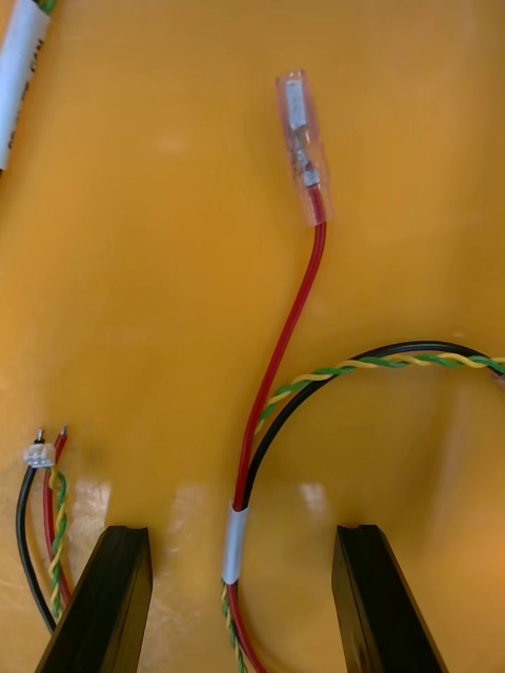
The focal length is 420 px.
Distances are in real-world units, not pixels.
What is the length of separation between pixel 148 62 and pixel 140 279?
3.6 centimetres

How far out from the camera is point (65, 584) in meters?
0.101

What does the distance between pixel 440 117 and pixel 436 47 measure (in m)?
0.011

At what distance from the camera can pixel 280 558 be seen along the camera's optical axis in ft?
0.338

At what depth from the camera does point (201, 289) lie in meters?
0.079

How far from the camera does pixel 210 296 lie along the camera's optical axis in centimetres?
8.0

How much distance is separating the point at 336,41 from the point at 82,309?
2.52 inches

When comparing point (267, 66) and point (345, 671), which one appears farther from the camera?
point (345, 671)

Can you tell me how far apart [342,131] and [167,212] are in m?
0.034

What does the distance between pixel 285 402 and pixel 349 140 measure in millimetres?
52

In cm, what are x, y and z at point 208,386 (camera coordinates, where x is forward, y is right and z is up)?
(8.6, -0.7, -1.0)

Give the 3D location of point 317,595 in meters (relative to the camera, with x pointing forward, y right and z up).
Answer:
(0.108, 0.019, -0.068)

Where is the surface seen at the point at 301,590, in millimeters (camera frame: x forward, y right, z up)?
(107, 15, -66)

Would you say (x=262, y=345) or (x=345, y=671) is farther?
(x=345, y=671)

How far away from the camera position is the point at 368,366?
0.084m

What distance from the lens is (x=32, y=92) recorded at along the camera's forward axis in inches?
2.63

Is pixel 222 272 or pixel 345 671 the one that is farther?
pixel 345 671

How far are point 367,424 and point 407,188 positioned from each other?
0.161 ft

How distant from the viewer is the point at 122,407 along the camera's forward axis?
0.087 meters

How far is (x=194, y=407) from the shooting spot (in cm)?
8.7

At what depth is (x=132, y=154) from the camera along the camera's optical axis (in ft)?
0.232
